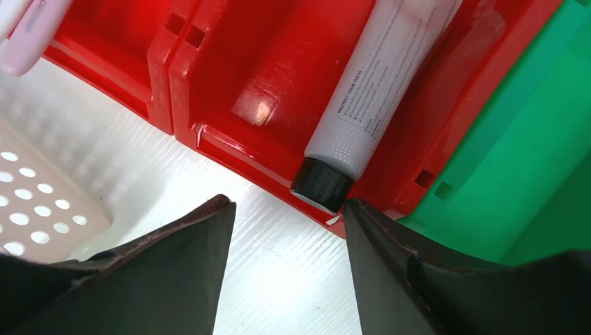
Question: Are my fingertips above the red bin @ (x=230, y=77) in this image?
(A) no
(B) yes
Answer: A

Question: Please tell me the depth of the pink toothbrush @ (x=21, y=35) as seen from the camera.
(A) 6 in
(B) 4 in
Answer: A

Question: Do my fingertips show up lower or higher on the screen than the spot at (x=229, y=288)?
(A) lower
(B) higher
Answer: B

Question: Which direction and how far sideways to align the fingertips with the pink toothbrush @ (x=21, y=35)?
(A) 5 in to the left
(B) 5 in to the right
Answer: A

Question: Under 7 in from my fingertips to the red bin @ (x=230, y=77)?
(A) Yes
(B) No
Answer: A

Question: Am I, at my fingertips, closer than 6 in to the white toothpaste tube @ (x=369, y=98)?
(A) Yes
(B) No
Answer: A

